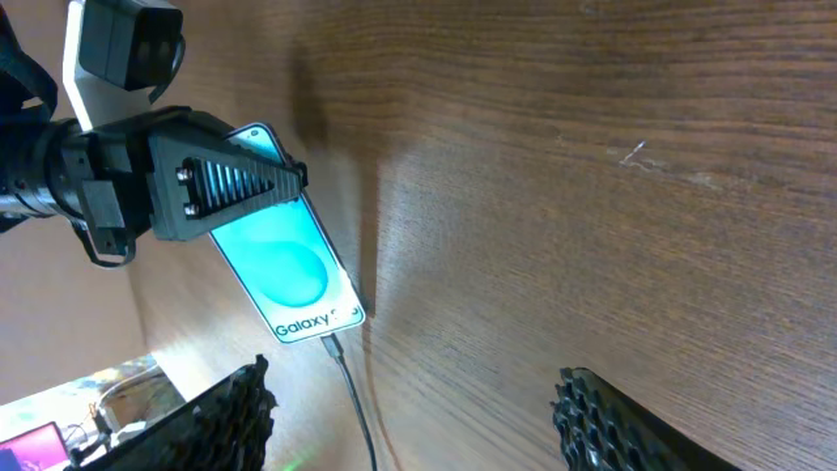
| the phone near (275, 246) depth (from camera) | 27.6 cm. |
| the phone near (275, 246) horizontal side vs hand | Left. |
